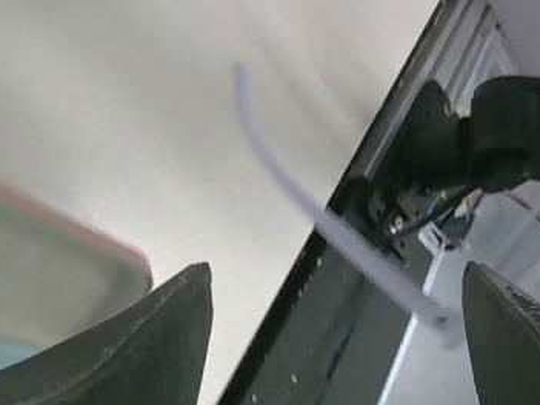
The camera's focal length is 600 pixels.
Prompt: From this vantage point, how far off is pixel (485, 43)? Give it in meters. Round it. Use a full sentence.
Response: Relative to the camera, pixel (485, 43) sits at a depth of 0.73m.

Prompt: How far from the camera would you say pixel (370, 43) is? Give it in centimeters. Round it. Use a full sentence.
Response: From the lens, pixel (370, 43) is about 57cm away.

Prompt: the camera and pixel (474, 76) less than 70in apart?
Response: Yes

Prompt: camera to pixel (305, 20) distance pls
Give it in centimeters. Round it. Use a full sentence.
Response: The range from the camera to pixel (305, 20) is 51cm.

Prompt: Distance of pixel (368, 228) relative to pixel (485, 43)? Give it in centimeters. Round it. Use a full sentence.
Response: As the crow flies, pixel (485, 43) to pixel (368, 228) is 36cm.

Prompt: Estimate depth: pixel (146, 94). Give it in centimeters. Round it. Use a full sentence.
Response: The distance from the camera to pixel (146, 94) is 39cm.

